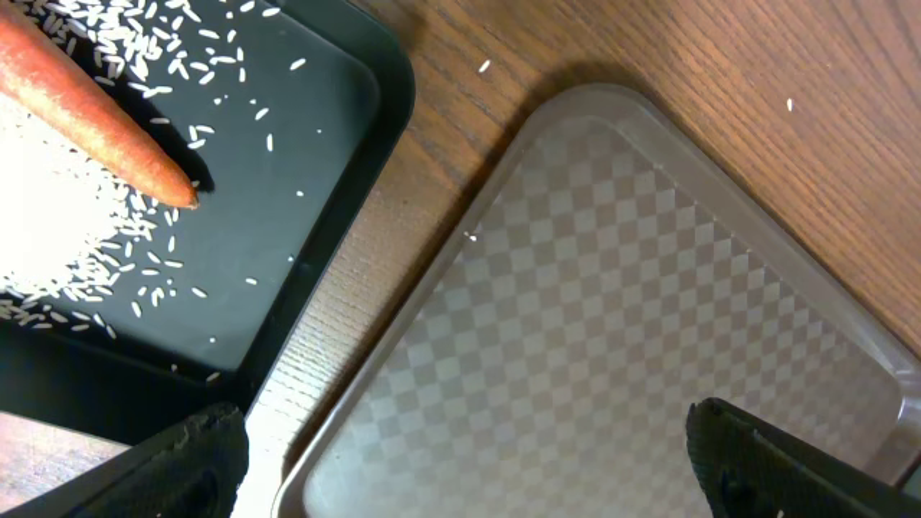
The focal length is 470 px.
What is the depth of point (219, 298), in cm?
21.3
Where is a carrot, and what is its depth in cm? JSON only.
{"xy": [43, 79], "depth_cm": 15.9}
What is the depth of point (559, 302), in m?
0.260
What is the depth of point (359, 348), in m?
0.240
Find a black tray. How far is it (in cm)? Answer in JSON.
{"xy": [91, 383], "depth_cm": 19.6}
